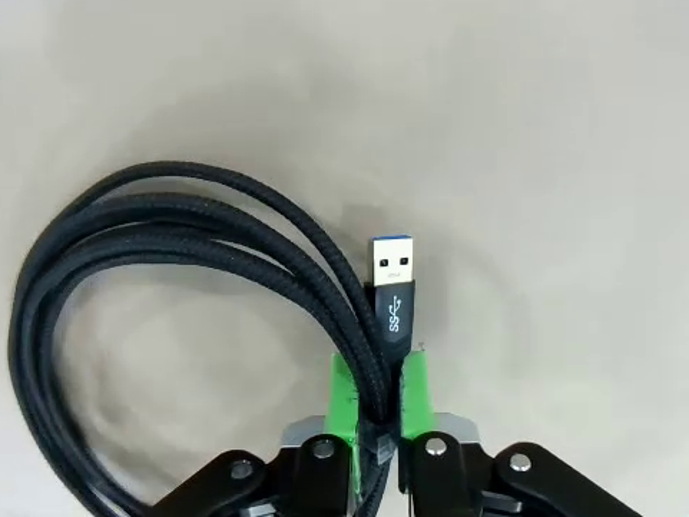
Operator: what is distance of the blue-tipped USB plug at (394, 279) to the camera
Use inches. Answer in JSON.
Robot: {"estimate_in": 5.4}
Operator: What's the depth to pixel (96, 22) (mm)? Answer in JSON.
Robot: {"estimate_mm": 129}
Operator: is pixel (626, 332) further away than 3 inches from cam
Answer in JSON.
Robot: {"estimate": true}
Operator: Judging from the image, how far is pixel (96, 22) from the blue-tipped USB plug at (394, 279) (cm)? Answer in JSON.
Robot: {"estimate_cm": 11.5}
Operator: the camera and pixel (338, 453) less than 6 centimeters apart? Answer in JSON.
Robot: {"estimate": false}
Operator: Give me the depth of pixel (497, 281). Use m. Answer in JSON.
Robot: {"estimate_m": 0.158}
